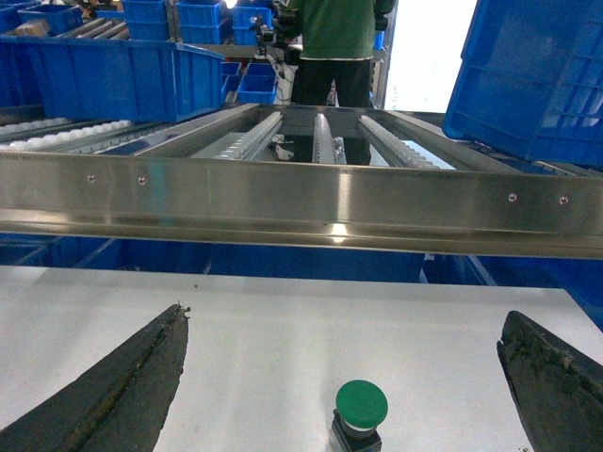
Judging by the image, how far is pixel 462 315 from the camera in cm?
46.9

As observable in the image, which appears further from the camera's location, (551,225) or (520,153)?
(520,153)

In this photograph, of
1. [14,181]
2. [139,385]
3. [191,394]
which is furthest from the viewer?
[14,181]

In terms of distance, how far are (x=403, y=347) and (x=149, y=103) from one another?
79.7 centimetres

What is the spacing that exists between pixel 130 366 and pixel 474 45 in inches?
25.70

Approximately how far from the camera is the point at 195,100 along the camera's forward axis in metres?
1.001

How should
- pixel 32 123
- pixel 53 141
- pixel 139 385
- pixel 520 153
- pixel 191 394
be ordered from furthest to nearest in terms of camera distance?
pixel 32 123 → pixel 53 141 → pixel 520 153 → pixel 191 394 → pixel 139 385

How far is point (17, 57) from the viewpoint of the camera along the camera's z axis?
0.893 metres

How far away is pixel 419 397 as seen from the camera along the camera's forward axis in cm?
36.6

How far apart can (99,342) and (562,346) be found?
0.446 meters

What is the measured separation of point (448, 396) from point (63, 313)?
1.448 feet

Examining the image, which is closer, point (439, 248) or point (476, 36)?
point (439, 248)

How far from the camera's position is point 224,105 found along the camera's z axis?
125.0 centimetres

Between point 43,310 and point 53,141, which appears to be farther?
point 53,141

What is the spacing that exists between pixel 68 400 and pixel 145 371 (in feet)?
0.048

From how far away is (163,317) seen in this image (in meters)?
0.093

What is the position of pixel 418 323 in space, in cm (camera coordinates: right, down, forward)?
(13.4, 10.8, 45.6)

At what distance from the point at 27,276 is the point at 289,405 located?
402 mm

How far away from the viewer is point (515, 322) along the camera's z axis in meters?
0.093

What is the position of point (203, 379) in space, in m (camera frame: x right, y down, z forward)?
(-0.103, 0.146, 0.377)

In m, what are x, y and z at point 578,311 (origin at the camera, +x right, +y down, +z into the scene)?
(0.350, 0.100, 0.486)

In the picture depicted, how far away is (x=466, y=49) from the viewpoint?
0.583 metres

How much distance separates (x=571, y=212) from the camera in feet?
1.378
